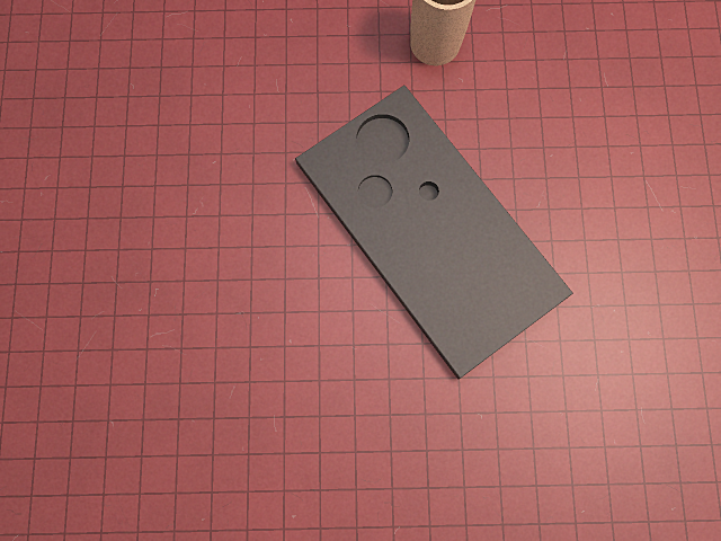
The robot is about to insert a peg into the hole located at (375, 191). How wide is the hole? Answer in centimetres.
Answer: 2
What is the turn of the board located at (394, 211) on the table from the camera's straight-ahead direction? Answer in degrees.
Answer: 35
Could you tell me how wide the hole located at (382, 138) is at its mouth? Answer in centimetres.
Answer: 3
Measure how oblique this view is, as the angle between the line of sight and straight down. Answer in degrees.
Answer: 13
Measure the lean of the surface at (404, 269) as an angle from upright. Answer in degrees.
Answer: 90
